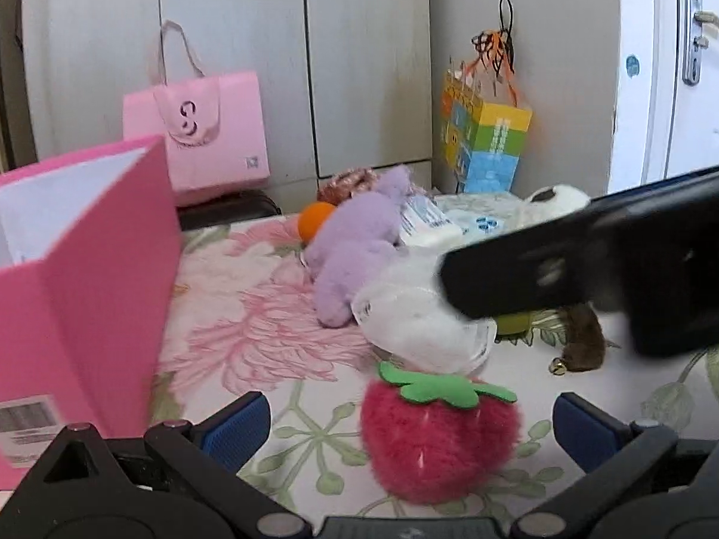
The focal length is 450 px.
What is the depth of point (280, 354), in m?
0.248
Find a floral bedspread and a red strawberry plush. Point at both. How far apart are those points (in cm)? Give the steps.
Floral bedspread: at (241, 326), depth ≈ 27.3 cm
Red strawberry plush: at (437, 436), depth ≈ 15.5 cm
Difference in the image plane ≈ 12.1 cm
Depth difference = 27.3 - 15.5 = 11.8 cm
Distance = sqrt(difference in the image plane^2 + depth difference^2) = sqrt(12.1^2 + 11.8^2) = 16.9 cm
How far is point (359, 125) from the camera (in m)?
1.108
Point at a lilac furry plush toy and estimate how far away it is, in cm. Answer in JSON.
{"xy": [351, 245], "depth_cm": 28.3}
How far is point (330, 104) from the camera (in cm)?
104.6
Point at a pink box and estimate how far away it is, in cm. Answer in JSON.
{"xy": [52, 267], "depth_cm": 11.7}
